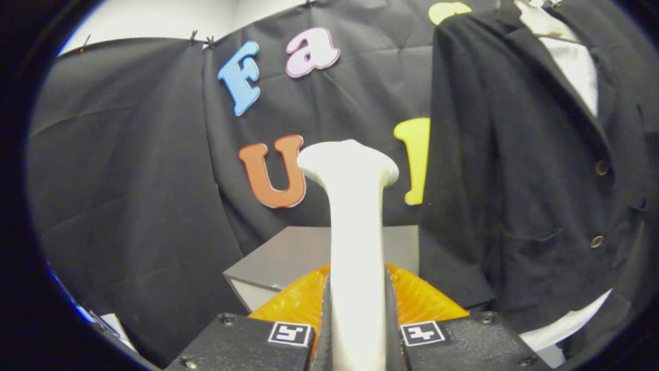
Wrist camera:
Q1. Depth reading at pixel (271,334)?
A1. Approximately 0.059 m

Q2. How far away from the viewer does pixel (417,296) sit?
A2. Approximately 0.088 m

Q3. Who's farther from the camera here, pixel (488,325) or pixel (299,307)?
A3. Pixel (299,307)

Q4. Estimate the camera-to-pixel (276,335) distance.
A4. Approximately 0.058 m

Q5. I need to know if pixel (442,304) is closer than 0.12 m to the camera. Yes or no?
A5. Yes

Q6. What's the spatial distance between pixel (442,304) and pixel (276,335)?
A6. Approximately 0.069 m

